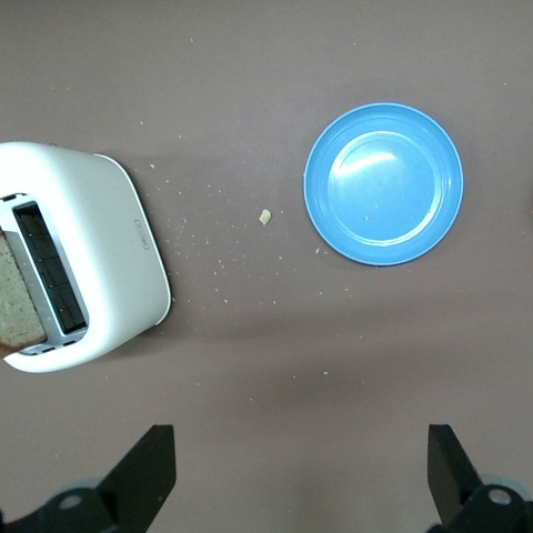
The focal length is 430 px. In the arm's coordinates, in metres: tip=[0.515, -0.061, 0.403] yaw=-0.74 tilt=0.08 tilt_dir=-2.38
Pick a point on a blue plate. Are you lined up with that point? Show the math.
Blue plate: at (384, 182)
Where the gripper would land: (323, 268)
Offset right in the image ≈ 0.079 m
Offset up in the image ≈ 0.109 m
Image right, in the arm's axes = (cos(yaw), sin(yaw)) = (cos(-0.74), sin(-0.74)) = (0.738, -0.674)
Image up, in the arm's axes = (-sin(yaw), cos(yaw)) = (0.674, 0.738)
Move = offset right × image right + offset up × image up = 0.079 × (0.738, -0.674) + 0.109 × (0.674, 0.738) = (0.132, 0.027) m
Target = tip + move = (0.515, -0.061) + (0.132, 0.027) = (0.647, -0.034) m
Distance to move = √(0.132² + 0.027²) = 0.135 m
Lined up (within 0.02 m)? 0.135 ≥ 0.02, so no
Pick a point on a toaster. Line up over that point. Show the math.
Toaster: at (66, 205)
Where the gripper would land: (323, 268)
Offset right in the image ≈ -0.237 m
Offset up in the image ≈ 0.088 m
Image right, in the arm's axes = (cos(yaw), sin(yaw)) = (cos(-0.74), sin(-0.74)) = (0.738, -0.674)
Image up, in the arm's axes = (-sin(yaw), cos(yaw)) = (0.674, 0.738)
Move = offset right × image right + offset up × image up = -0.237 × (0.738, -0.674) + 0.088 × (0.674, 0.738) = (-0.116, 0.225) m
Target = tip + move = (0.515, -0.061) + (-0.116, 0.225) = (0.399, 0.164) m
Distance to move = √((-0.116)² + 0.225²) = 0.253 m
Lined up before the move (within 0.02 m)? 0.253 ≥ 0.02, so no
